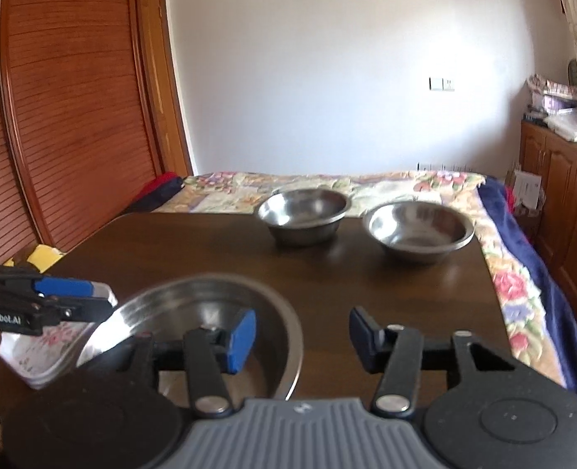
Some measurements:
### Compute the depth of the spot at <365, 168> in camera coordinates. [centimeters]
209.0 cm.

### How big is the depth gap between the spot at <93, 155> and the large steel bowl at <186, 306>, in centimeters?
78.3 cm.

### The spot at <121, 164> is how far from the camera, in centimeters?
116.6 cm.

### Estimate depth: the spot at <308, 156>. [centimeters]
218.0 cm.

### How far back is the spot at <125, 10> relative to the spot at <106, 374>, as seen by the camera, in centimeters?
92.2 cm.

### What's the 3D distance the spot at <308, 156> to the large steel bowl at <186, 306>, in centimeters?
205.9 cm.

